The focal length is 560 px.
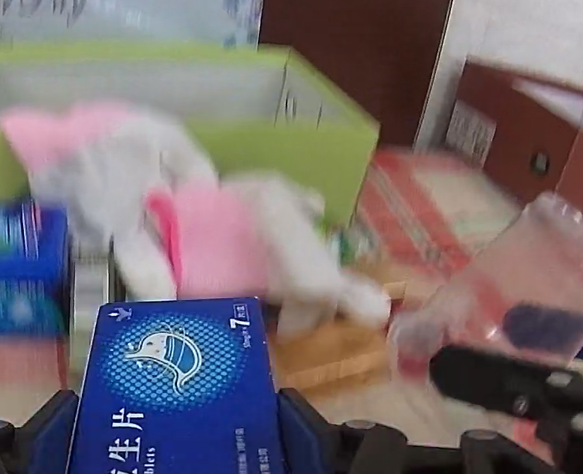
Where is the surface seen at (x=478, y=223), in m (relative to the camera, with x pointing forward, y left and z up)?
(0.494, -0.173, 0.013)

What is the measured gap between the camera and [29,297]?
25.1cm

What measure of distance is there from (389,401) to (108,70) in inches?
13.11

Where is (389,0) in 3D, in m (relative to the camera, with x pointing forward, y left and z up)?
(0.509, -0.104, 0.230)

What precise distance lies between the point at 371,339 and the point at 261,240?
85 millimetres

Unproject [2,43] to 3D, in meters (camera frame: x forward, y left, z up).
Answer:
(0.387, 0.225, 0.162)

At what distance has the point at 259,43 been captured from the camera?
483mm

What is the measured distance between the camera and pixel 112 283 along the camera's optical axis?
0.268 m

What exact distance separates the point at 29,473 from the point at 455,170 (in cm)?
54.9

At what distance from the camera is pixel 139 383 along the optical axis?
0.125 meters

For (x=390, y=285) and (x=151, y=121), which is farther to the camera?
(x=390, y=285)

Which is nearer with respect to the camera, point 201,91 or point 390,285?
point 390,285

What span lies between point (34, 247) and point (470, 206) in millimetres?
400

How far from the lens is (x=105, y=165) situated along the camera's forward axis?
0.962ft

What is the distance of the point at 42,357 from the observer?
26.3cm

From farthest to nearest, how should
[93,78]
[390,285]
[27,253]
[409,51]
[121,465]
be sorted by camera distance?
[409,51] → [93,78] → [390,285] → [27,253] → [121,465]

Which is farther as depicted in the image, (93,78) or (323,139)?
(93,78)

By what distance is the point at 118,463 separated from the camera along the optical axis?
104 millimetres

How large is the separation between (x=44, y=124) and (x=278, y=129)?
0.144m

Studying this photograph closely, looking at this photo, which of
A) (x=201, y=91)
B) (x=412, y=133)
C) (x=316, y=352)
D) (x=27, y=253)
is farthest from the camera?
(x=412, y=133)

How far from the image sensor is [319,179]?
387 mm

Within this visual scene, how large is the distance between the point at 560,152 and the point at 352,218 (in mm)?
230

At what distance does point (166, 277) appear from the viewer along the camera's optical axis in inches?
10.68
